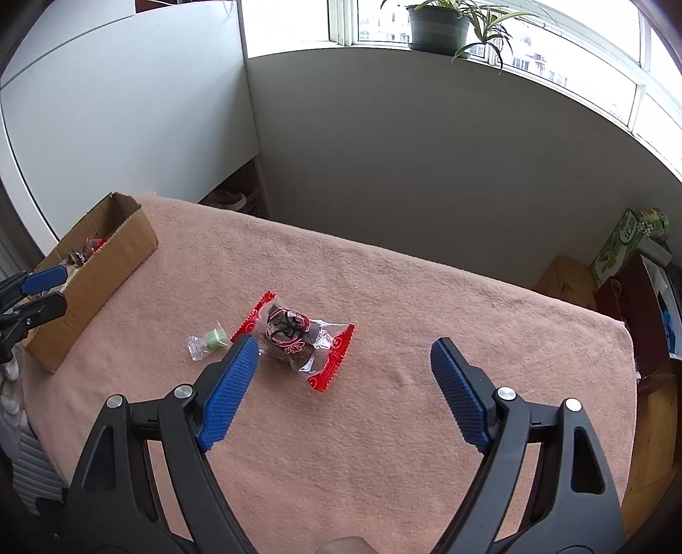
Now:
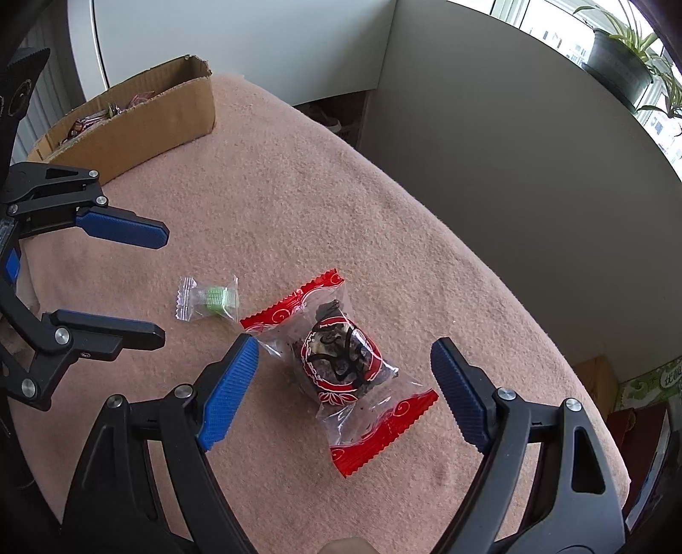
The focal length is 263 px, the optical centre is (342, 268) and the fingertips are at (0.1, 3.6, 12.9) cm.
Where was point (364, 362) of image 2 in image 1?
[299, 324]
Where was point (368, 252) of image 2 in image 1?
[287, 275]
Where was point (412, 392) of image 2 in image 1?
[340, 332]
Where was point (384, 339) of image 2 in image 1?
[316, 315]
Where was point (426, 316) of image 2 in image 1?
[336, 292]
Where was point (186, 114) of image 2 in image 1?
[137, 241]
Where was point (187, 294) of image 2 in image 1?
[194, 345]
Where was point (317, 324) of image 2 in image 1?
[268, 318]
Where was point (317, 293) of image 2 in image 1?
[264, 307]
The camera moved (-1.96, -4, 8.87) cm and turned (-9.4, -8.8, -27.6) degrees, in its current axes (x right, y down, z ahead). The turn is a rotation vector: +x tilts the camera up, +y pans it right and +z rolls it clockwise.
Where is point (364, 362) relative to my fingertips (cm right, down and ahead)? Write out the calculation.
Match in image 1: (299, 324)
Lens distortion: small
With the camera's turn undone = (299, 324) rotated by (9.4, 8.8, 27.6) degrees = (328, 265)
Shift in y = 265 − 362 = -97 px
Pixels from centre = 265 − 268 = -3 px
Depth = (focal length × move down − pixels from centre × move ahead) / shift = (263 × (-4) − (-3) × 8.87) / (-97) = (-1052 − (-26.61)) / (-97) = -1025.39 / (-97) = 10.6 cm
Right of the camera ≈ 0.9 cm
Down from the camera ≈ 3.9 cm
Offset = (right, down, depth) − fingertips = (0.9, 3.9, 10.6) − (0.1, 3.6, 12.9) = (0.8, 0.3, -2.3) cm
Between the fingers? yes
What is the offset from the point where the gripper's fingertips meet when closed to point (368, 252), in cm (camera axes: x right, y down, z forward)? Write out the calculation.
Match in image 1: (287, 275)
Lens distortion: small
With the camera's turn undone = (287, 275) rotated by (9.4, 8.8, 27.6) degrees = (339, 217)
Shift in y = 217 − 252 = -35 px
Pixels from centre = 217 − 268 = -51 px
Depth = (focal length × move down − pixels from centre × move ahead) / shift = (263 × (-4) − (-51) × 8.87) / (-35) = (-1052 − (-452.37)) / (-35) = -599.63 / (-35) = 17.1 cm
Right of the camera = (x − centre x) × depth / focal length = (368 − 342) × 17.1 / 263 = 1.7 cm
Down from the camera = (y − centre y) × depth / focal length = (252 − 268) × 17.1 / 263 = -1.0 cm
Offset = (right, down, depth) − fingertips = (1.7, -1.0, 17.1) − (0.1, 3.6, 12.9) = (1.6, -4.6, 4.2) cm
Between the fingers? no
